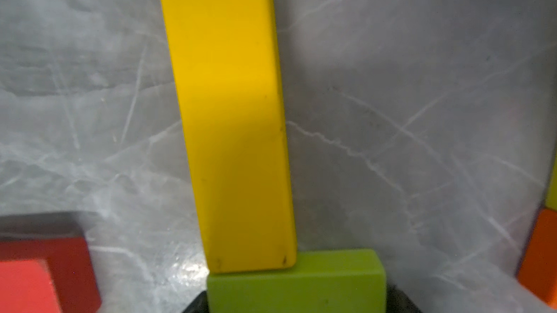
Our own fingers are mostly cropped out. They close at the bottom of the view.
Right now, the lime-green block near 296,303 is 18 millimetres from the gripper tips.
